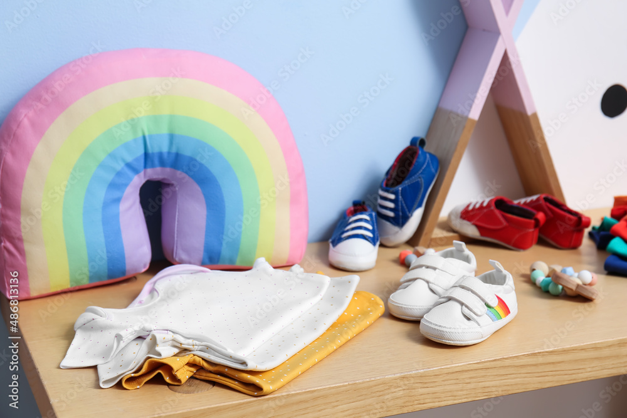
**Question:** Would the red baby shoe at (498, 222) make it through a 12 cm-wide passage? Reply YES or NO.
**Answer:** YES

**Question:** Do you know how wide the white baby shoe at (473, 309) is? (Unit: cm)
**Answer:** approx. 6.1 cm

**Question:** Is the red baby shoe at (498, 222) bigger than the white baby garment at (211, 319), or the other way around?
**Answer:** the white baby garment

